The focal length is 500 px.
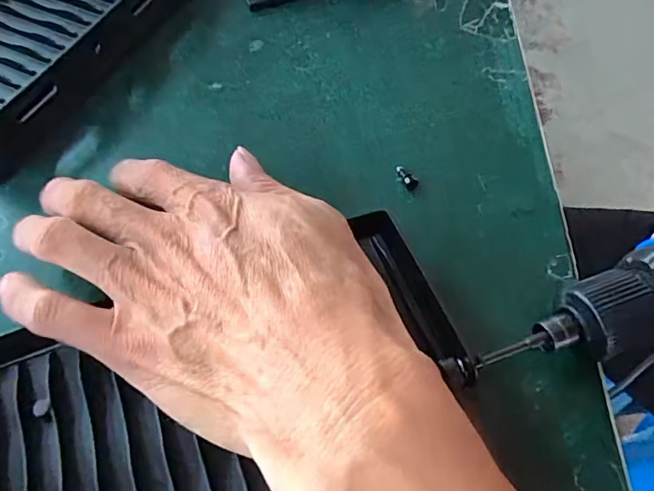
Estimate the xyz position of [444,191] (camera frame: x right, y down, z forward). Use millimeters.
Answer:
(59, -27, 250)

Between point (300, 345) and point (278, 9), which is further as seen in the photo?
point (278, 9)

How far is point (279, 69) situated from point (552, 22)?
1.602m

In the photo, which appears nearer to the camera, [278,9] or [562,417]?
[562,417]

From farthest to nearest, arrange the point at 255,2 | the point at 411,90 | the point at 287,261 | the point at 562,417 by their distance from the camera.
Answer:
1. the point at 255,2
2. the point at 411,90
3. the point at 562,417
4. the point at 287,261

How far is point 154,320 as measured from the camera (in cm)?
16.6

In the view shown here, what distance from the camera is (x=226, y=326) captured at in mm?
154

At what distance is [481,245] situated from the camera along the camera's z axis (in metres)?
0.234

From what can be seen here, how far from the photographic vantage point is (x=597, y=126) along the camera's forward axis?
4.621ft

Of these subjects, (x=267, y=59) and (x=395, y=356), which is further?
(x=267, y=59)

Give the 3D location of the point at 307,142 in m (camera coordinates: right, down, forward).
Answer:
(-0.011, -0.056, 0.270)

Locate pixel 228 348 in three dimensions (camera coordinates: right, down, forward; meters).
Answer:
(-0.030, 0.031, 0.151)

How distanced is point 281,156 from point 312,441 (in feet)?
0.561

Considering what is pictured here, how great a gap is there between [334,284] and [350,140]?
13.4 centimetres

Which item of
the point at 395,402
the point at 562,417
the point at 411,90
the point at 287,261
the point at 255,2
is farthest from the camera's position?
the point at 255,2

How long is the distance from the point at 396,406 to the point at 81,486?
0.117 meters

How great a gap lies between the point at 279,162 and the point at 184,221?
0.093m

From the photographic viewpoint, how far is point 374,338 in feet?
0.462

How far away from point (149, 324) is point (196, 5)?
24.7cm

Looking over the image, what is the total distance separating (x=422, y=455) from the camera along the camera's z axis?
0.121 metres

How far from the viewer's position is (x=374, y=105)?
27.9 cm

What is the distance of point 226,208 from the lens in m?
0.181

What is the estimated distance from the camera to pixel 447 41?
309mm
